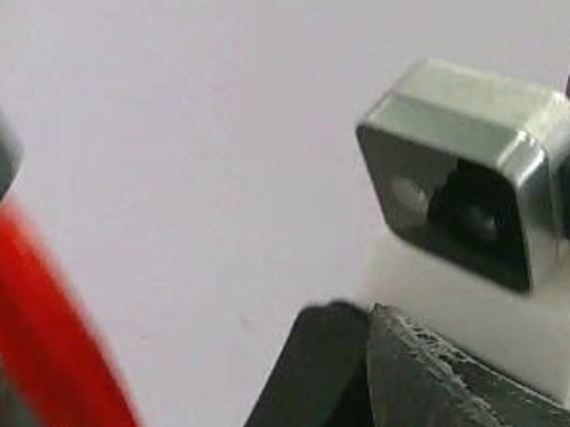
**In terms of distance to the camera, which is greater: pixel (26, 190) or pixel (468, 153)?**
pixel (26, 190)

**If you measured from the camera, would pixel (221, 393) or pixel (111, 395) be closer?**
pixel (111, 395)

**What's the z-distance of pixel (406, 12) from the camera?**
25.5 inches

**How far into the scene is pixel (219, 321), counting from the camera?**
26.8 inches

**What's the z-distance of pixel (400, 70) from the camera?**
25.5 inches

